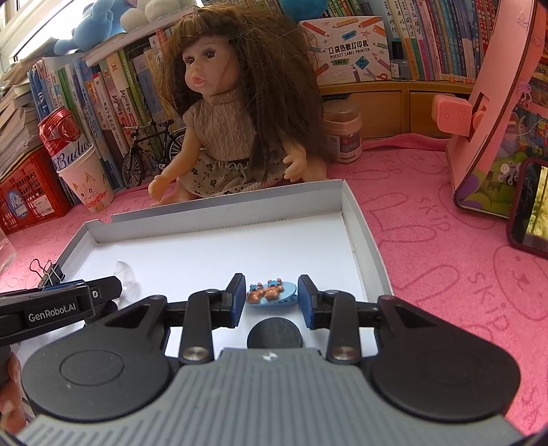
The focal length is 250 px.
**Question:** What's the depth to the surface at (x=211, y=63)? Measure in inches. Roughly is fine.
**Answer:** Depth: 8 inches.

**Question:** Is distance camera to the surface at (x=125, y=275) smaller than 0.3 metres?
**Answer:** Yep

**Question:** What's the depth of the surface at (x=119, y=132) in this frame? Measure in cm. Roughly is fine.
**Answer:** Its depth is about 37 centimetres.

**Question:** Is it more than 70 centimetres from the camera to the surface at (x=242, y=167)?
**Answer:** Nope

